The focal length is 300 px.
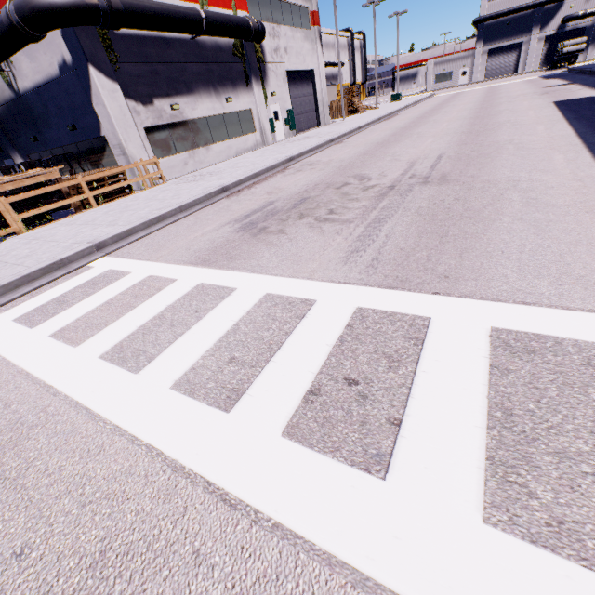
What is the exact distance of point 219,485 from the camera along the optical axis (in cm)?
218

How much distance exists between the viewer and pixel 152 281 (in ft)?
18.0

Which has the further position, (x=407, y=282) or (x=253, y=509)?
(x=407, y=282)

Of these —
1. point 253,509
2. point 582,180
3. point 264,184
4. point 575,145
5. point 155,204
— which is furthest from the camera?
point 264,184

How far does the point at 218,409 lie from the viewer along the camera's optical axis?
277cm

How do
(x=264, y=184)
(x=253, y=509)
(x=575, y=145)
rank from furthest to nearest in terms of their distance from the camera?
1. (x=264, y=184)
2. (x=575, y=145)
3. (x=253, y=509)

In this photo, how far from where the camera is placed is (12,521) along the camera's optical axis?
224 centimetres

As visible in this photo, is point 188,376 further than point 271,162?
No

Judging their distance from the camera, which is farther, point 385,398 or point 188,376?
point 188,376

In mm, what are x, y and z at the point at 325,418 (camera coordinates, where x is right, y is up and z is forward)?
(237, -1015, 2488)

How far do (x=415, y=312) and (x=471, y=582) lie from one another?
7.66ft

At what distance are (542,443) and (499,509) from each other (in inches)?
23.6

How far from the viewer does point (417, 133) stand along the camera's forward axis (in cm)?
1514

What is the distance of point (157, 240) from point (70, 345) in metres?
4.08

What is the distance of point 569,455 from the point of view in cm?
195

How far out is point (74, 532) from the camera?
209 centimetres

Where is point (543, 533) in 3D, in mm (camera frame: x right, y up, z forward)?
(1368, -1311, 1655)

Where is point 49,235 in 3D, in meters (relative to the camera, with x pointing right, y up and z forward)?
(-7.57, 1.89, 9.09)

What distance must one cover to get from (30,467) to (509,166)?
10330 millimetres

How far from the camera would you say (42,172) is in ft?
34.1

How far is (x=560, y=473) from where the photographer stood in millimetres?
1874

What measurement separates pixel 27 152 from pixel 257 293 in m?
23.0

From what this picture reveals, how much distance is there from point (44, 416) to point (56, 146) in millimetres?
19699
